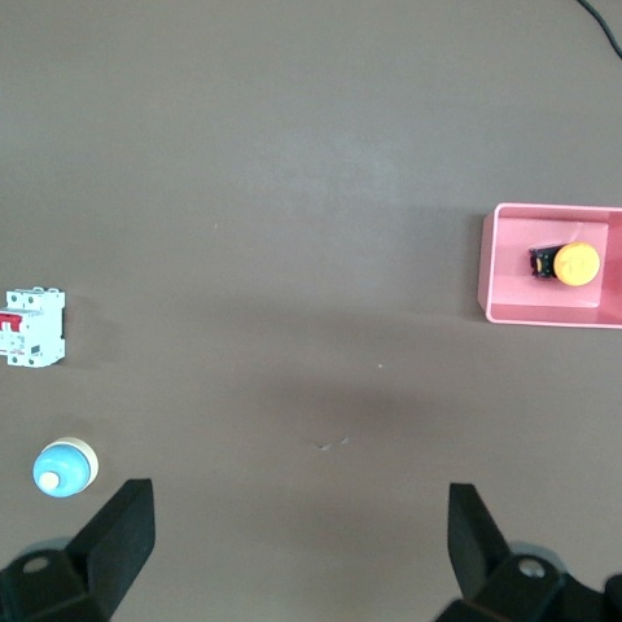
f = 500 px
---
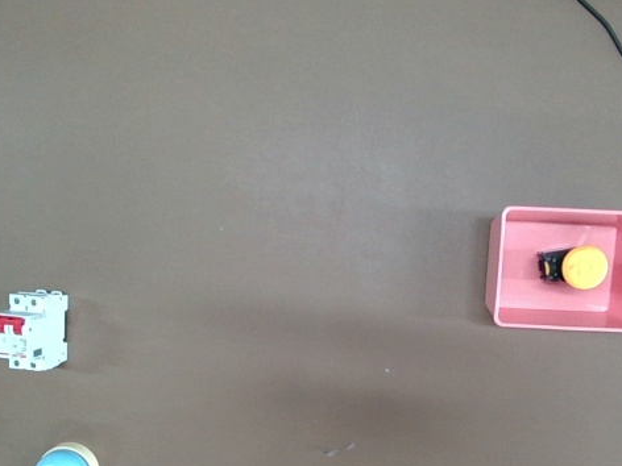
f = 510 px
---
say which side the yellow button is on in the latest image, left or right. right
